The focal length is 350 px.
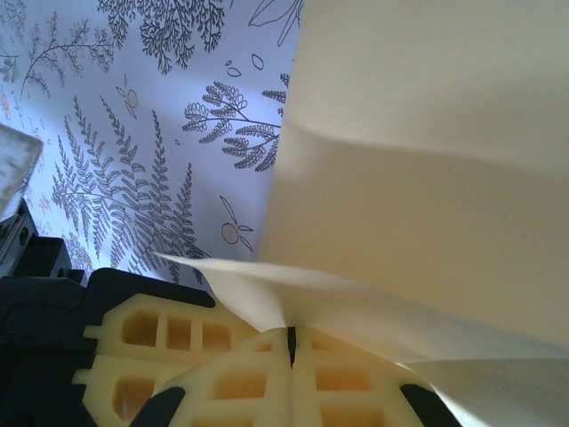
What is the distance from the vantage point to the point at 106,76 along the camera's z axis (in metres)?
0.154

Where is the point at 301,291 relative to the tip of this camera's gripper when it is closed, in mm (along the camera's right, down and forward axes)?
(3, -16, -5)

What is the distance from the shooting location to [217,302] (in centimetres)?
11.7

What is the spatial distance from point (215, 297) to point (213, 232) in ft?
0.082

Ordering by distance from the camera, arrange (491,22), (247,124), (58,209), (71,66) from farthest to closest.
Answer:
1. (58,209)
2. (71,66)
3. (247,124)
4. (491,22)

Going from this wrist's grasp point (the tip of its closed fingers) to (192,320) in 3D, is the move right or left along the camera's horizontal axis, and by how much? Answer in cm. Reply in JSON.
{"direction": "left", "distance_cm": 3.1}

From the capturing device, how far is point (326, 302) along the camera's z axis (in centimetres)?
8.4

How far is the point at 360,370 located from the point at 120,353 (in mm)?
63

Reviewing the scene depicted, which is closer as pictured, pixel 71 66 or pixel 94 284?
pixel 94 284

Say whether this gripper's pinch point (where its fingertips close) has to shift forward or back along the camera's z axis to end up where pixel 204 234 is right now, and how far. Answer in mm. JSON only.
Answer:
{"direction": "forward", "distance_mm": 42}

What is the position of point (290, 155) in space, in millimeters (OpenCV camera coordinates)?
(1, -16, 98)

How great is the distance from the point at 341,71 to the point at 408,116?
2.3 centimetres

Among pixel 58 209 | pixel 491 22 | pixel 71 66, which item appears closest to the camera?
pixel 491 22

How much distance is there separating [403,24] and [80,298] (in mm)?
105

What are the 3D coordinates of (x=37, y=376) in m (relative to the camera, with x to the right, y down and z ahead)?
(-0.059, 0.038, 0.081)

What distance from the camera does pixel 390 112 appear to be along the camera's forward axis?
0.075 meters

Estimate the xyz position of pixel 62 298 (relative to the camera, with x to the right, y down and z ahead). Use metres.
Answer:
(-0.060, 0.023, 0.091)

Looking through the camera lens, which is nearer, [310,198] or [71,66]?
[310,198]

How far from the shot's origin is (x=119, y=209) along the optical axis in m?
0.175

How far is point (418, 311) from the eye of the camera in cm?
7.1

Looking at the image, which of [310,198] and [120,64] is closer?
[310,198]

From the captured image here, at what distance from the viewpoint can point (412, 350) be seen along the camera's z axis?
0.246 ft

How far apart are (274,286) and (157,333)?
38mm

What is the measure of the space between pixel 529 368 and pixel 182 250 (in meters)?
0.123

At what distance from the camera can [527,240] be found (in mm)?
63

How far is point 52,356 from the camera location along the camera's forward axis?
0.084 meters

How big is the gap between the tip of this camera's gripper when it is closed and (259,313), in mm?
13
